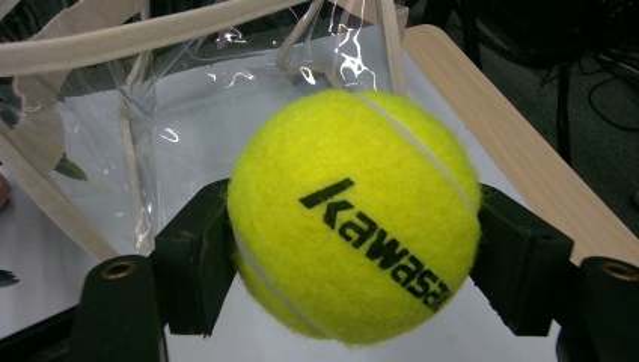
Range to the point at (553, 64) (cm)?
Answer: 140.2 cm.
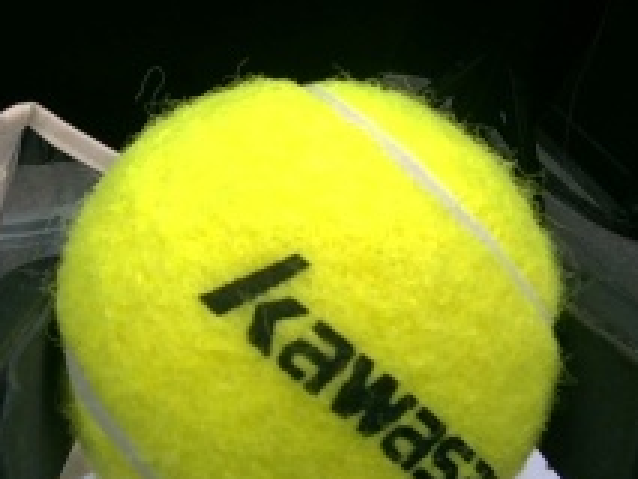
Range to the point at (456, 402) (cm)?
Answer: 7.4 cm.
